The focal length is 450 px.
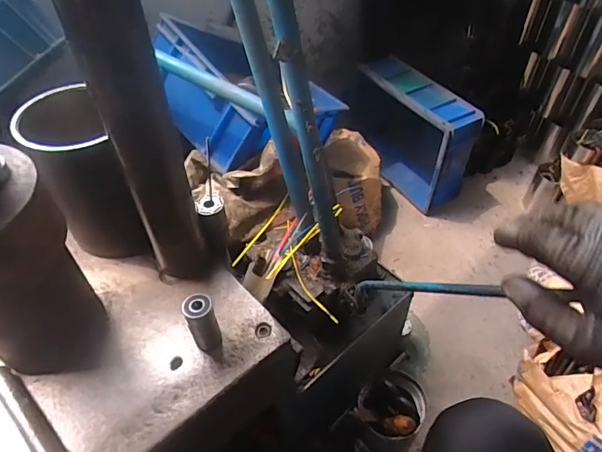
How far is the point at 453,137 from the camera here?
110.4 centimetres

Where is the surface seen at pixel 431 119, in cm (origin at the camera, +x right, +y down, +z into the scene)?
(32.4, -26.5, 110.2)

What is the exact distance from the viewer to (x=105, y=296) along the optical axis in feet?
1.946

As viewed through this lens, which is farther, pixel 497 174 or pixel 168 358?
pixel 497 174

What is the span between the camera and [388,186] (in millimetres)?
1349

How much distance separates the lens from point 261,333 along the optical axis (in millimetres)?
556

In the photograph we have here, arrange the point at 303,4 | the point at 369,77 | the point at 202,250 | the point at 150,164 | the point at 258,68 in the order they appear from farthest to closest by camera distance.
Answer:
the point at 303,4 → the point at 369,77 → the point at 202,250 → the point at 258,68 → the point at 150,164

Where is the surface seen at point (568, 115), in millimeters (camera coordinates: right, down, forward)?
(827, -342, 1334)

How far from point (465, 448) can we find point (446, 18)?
1.175 meters

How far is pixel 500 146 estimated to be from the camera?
1.335 m

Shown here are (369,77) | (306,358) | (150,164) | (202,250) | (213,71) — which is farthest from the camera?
(369,77)

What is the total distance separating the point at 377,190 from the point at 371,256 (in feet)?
1.528

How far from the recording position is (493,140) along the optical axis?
4.294ft

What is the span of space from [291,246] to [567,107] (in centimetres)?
111.2

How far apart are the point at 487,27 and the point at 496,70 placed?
5.32 inches

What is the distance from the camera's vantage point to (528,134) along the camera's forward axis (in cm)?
143.9

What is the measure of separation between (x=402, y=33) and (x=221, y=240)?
40.62 inches

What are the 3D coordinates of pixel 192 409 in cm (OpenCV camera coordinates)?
(-11.4, 19.5, 49.4)

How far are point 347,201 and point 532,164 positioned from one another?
75.8cm

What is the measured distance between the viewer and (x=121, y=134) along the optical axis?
0.461m

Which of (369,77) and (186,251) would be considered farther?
(369,77)

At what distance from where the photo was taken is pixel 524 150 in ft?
4.800
